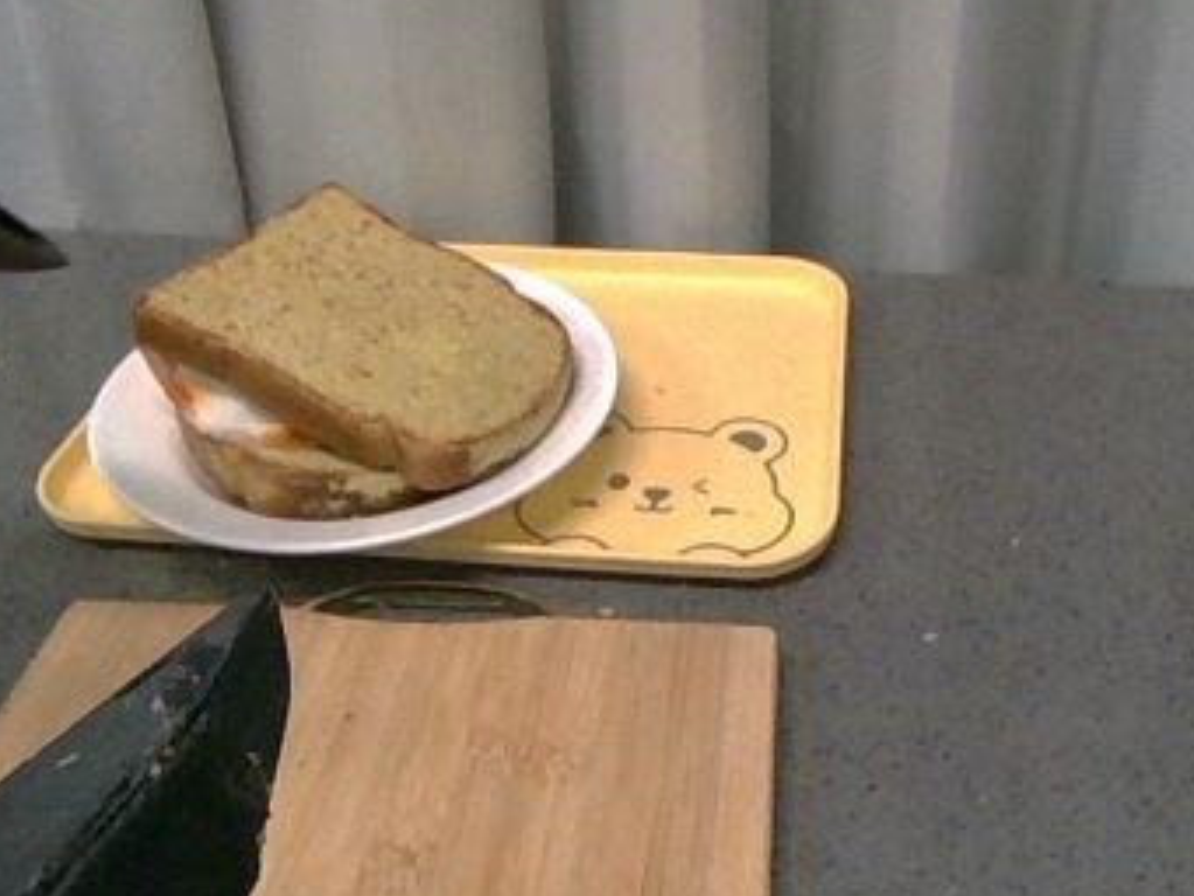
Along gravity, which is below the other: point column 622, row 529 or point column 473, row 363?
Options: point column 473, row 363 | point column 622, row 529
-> point column 622, row 529
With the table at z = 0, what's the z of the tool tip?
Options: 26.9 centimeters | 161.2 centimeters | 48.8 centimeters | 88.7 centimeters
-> 26.9 centimeters
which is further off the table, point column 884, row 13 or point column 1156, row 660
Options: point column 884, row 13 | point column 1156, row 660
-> point column 884, row 13
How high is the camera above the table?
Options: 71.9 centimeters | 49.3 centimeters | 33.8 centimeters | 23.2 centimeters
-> 33.8 centimeters
